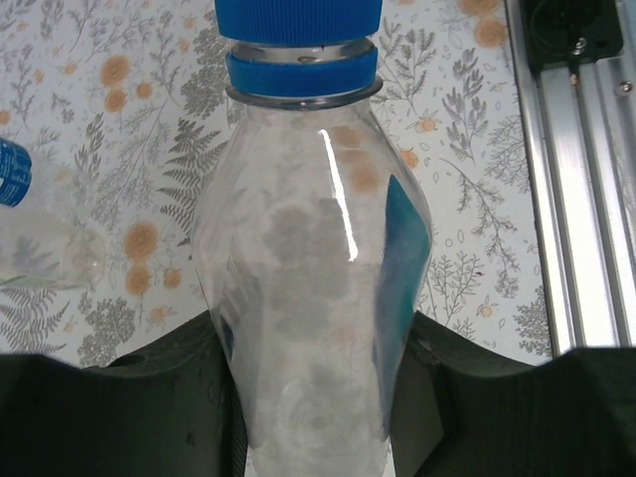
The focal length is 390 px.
### Of the spot at pixel (407, 87) and the spot at pixel (337, 61), is the latter farther from the camera? Yes or no?
no

### Compare the spot at pixel (63, 73) with the spot at pixel (475, 281): which one is closer to the camera?
spot at pixel (475, 281)

### The spot at pixel (381, 243) is how far from the camera in centimetres? Leave out the unit.
7.7

### Tell me: the spot at pixel (326, 331) or the spot at pixel (405, 41), which is nearer the camera?
spot at pixel (326, 331)

